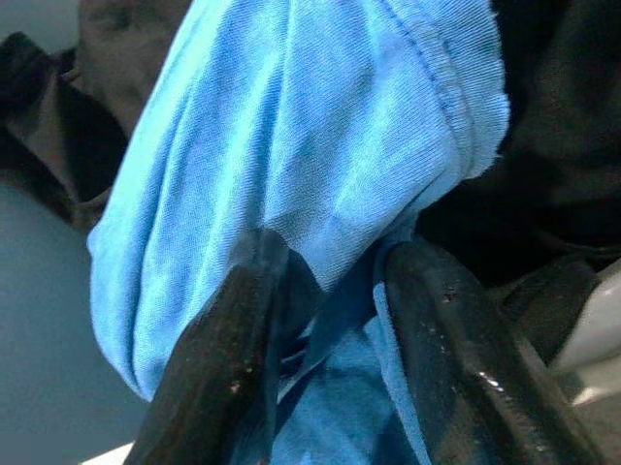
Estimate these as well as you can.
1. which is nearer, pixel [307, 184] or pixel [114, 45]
Of pixel [307, 184] and pixel [114, 45], the camera is closer to pixel [307, 184].
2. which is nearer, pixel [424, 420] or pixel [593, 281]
Of pixel [424, 420] and pixel [593, 281], the camera is closer to pixel [424, 420].
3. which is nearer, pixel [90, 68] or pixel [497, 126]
Of pixel [90, 68] and pixel [497, 126], the camera is closer to pixel [497, 126].
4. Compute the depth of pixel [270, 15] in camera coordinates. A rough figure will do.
Pixel [270, 15] lies at roughly 95mm from the camera.
